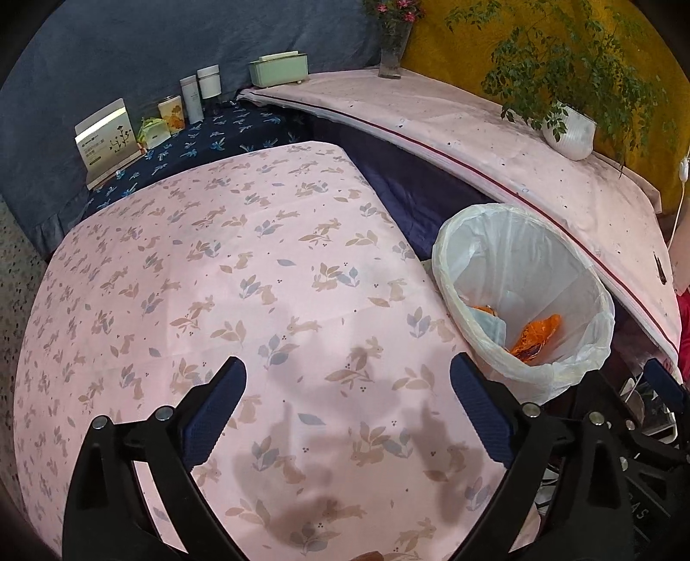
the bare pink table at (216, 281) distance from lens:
253 millimetres.
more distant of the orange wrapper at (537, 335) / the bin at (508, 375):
The orange wrapper.
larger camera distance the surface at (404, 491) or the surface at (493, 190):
The surface at (493, 190).
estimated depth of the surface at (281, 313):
231 millimetres.
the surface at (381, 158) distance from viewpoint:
667 millimetres.
